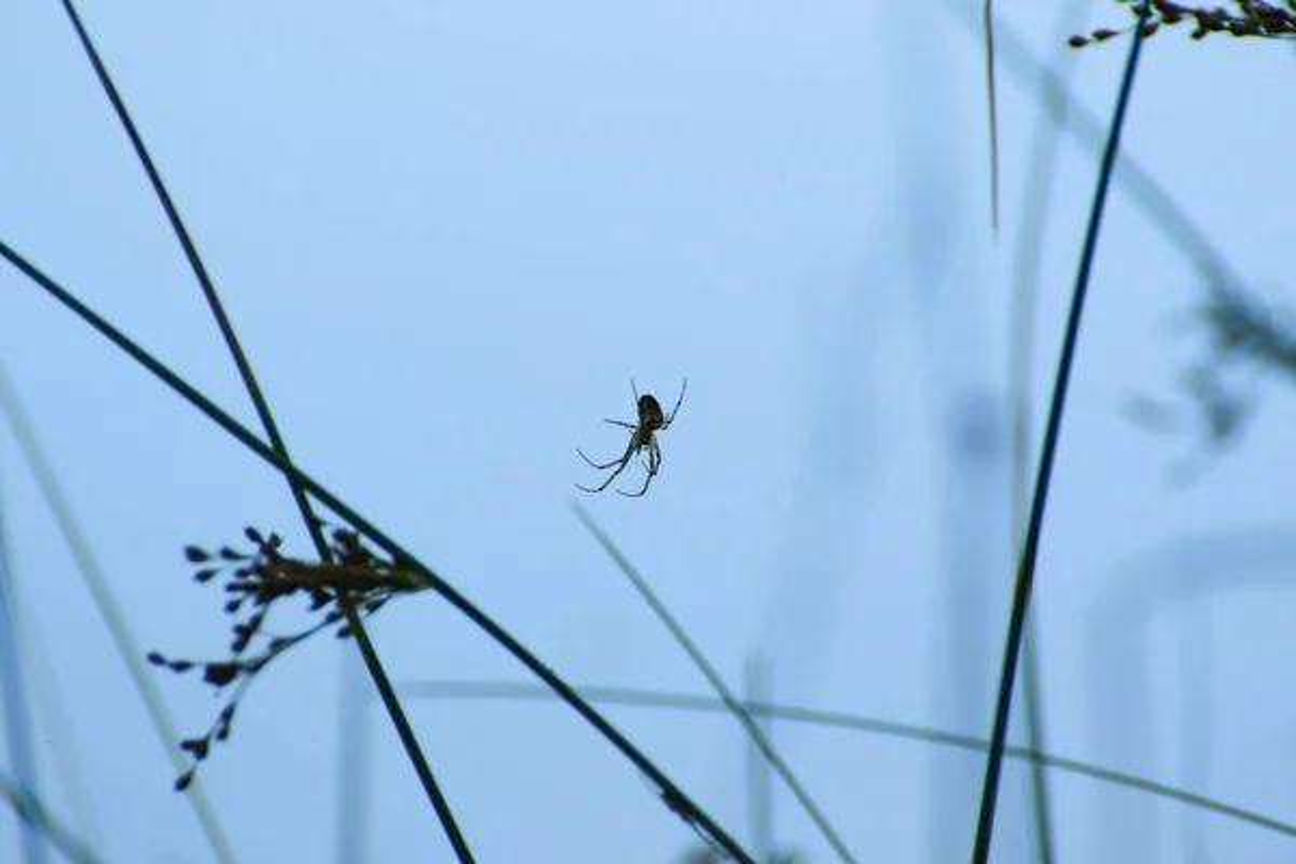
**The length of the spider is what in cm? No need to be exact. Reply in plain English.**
The longest visible dimension of the spider is 2 centimeters.

